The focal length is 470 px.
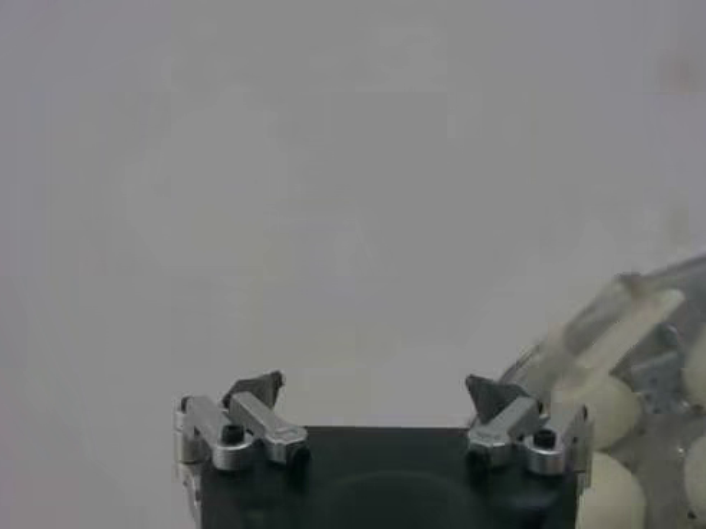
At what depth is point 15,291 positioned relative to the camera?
0.656 meters

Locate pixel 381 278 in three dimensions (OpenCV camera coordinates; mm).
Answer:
(42, 20, 684)

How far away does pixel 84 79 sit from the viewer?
0.665 m

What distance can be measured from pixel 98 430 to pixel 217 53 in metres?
0.554

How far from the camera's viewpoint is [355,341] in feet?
2.218

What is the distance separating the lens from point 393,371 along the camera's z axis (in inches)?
26.59

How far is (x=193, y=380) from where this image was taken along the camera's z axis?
66.1cm

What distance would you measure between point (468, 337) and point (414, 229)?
0.571ft

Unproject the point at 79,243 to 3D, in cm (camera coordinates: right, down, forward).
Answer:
(-38.3, -2.9, 66.4)

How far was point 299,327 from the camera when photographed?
67.4 cm

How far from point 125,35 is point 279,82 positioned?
0.224 metres

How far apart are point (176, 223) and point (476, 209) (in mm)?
434

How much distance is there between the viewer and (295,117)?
0.687 metres

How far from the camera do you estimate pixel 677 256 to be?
694 millimetres

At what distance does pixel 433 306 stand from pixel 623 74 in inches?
17.73

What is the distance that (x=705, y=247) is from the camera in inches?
27.49

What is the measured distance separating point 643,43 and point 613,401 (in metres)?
0.579

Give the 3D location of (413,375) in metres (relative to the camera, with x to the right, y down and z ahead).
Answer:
(0.087, 0.159, 0.676)
